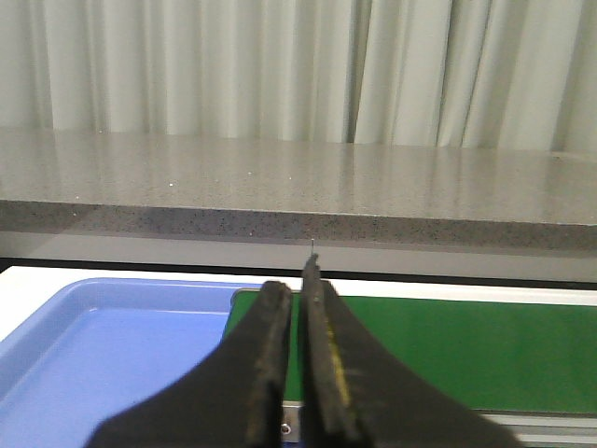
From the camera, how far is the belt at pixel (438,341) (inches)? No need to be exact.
about 15 inches

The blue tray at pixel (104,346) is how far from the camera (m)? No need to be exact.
about 0.46 metres

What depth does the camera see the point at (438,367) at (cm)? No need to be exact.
about 34 centimetres

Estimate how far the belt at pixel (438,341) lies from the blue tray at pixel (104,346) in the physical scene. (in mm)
about 324 millimetres

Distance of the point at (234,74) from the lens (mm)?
about 1080 millimetres

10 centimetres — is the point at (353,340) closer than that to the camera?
yep

